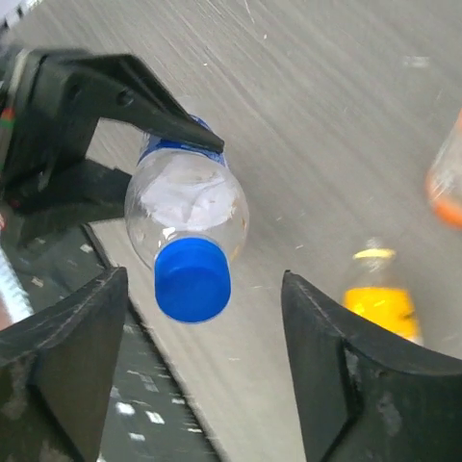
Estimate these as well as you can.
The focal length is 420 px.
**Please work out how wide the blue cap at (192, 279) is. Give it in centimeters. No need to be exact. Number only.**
3

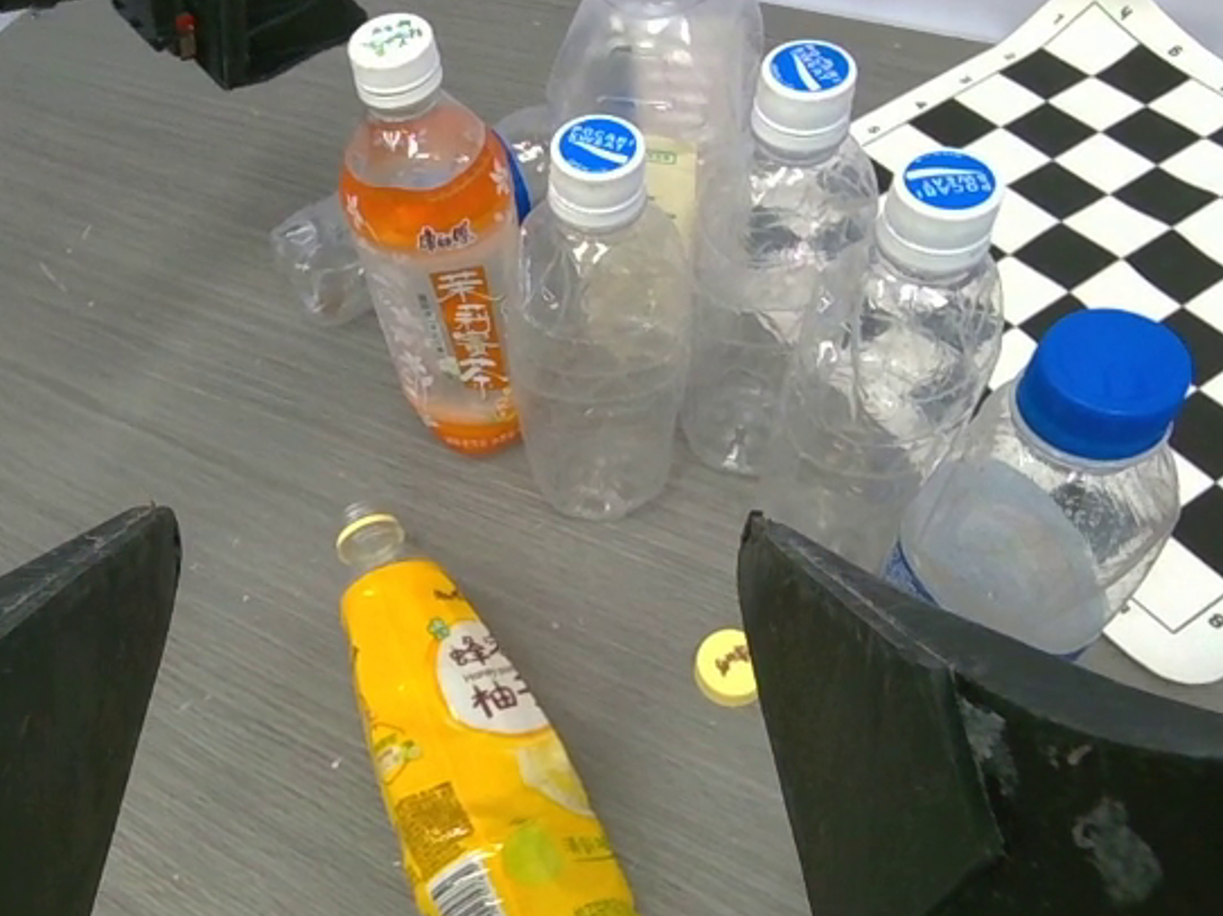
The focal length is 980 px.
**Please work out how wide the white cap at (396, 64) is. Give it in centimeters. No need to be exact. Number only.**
3

